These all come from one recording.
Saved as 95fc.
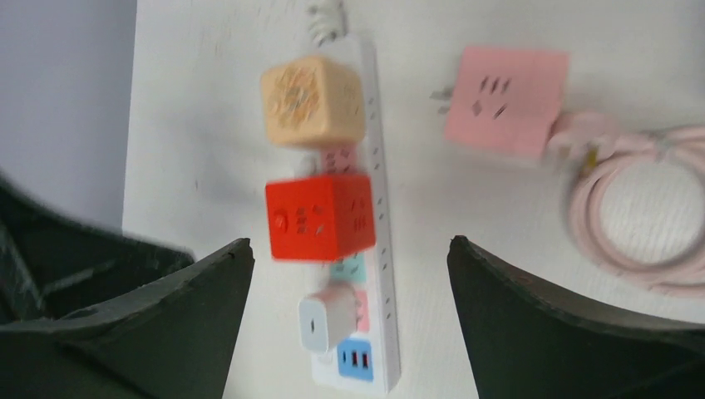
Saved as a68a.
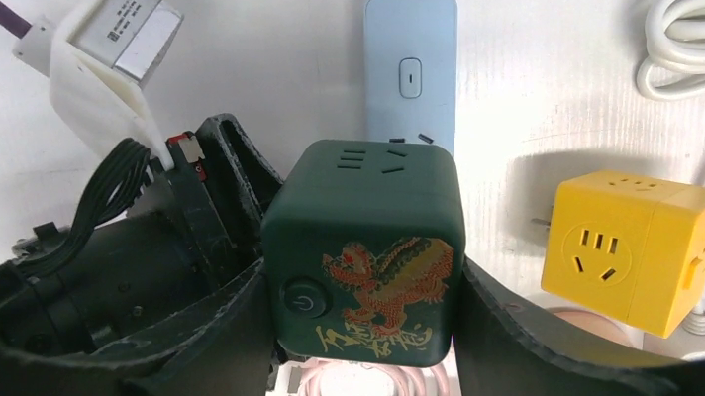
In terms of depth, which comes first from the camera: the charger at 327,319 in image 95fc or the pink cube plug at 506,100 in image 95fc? pink cube plug
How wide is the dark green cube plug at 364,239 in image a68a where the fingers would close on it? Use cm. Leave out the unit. 5.3
